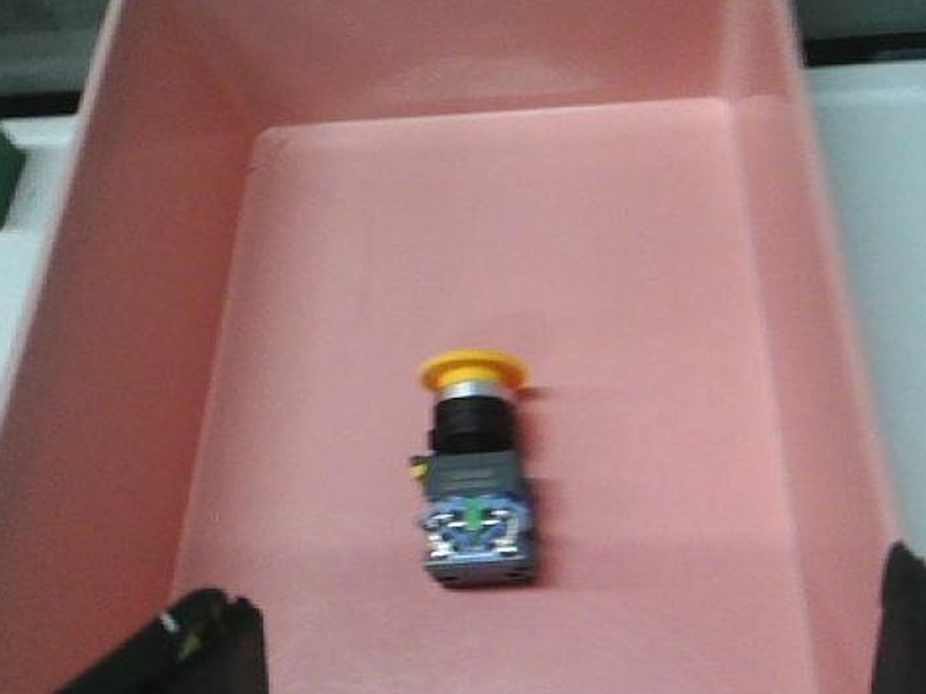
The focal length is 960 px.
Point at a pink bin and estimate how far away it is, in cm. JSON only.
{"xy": [365, 158], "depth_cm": 43.3}
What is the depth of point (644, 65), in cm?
41.1
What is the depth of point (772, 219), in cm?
34.0
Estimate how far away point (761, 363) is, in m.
0.363
